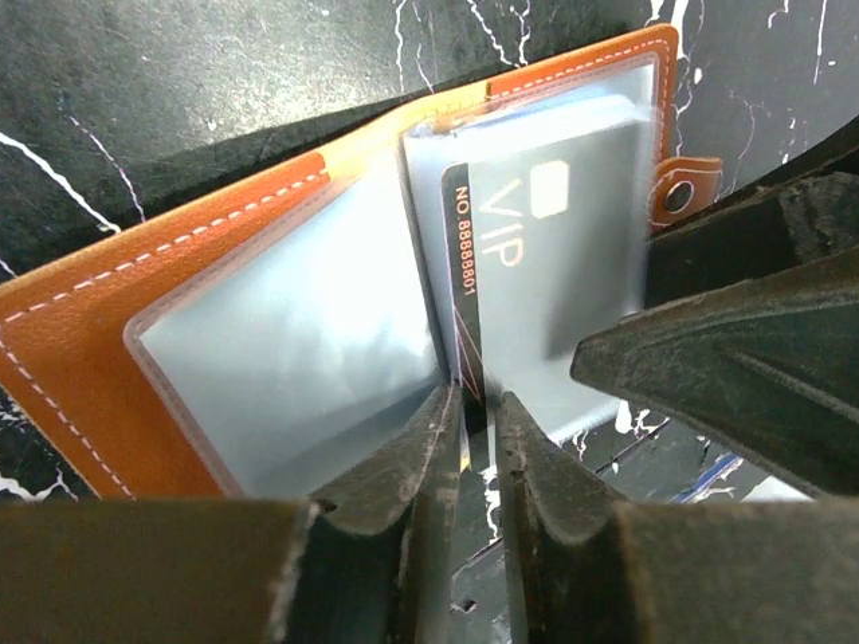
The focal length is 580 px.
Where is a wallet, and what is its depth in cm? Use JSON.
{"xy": [220, 352], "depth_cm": 10.6}
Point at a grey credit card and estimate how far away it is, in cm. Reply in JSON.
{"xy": [544, 204], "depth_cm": 13.3}
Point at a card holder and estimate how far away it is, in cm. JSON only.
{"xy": [42, 325], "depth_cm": 9.1}
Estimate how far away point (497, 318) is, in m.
0.140
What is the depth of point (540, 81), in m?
0.132
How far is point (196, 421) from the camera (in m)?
0.108
